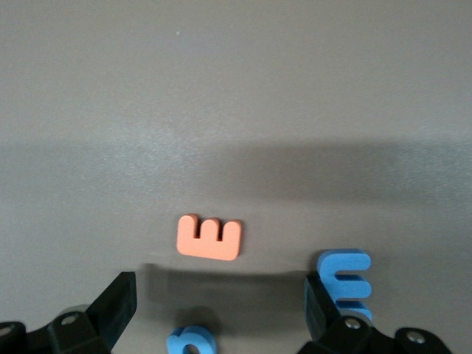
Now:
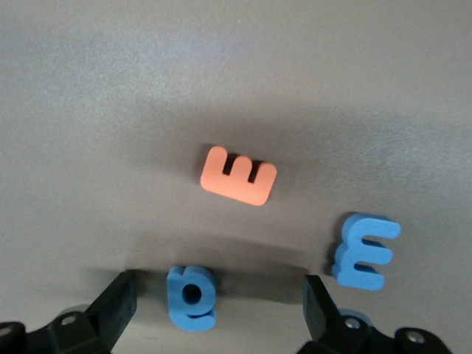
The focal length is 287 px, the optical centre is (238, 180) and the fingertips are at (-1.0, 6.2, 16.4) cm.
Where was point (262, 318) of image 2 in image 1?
out of view
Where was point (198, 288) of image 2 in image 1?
[196, 348]
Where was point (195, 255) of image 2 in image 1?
[189, 315]
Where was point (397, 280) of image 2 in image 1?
[382, 312]
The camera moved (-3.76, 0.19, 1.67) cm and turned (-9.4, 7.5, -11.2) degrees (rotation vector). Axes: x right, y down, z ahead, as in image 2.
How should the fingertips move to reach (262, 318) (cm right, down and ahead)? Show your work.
In image 1: out of view, so can't triangulate
Depth by eye ≈ 15.4 cm
Right of the camera = (x − centre x) × depth ÷ focal length = (262 − 238) × 15.4 ÷ 287 = 1.3 cm
Down from the camera = (y − centre y) × depth ÷ focal length = (318 − 180) × 15.4 ÷ 287 = 7.4 cm
From the fingertips = (right, down, depth) − fingertips = (1.3, 7.4, 15.4) − (-1.0, 6.2, 16.4) = (2.3, 1.2, -1.0) cm
Is that point where the fingertips would close? maybe
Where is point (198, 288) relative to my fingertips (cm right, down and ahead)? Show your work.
In image 1: (196, 348)
Lens distortion: small
With the camera's turn undone = (196, 348) rotated by (9.4, -7.5, 11.2) degrees = (135, 280)
Parallax in x = 135 − 198 = -63 px
Pixels from centre = 135 − 238 = -103 px
Depth = (focal length × move right − pixels from centre × move ahead) ÷ parallax = (287 × (-3.76) − (-103) × 1.67) ÷ (-63) = (-1079.12 − (-172.01)) ÷ (-63) = -907.11 ÷ (-63) = 14.4 cm
Right of the camera = (x − centre x) × depth ÷ focal length = (198 − 238) × 14.4 ÷ 287 = -2.0 cm
Down from the camera = (y − centre y) × depth ÷ focal length = (288 − 180) × 14.4 ÷ 287 = 5.4 cm
From the fingertips = (right, down, depth) − fingertips = (-2.0, 5.4, 14.4) − (-1.0, 6.2, 16.4) = (-1.0, -0.8, -2.0) cm
Is that point where the fingertips would close? yes
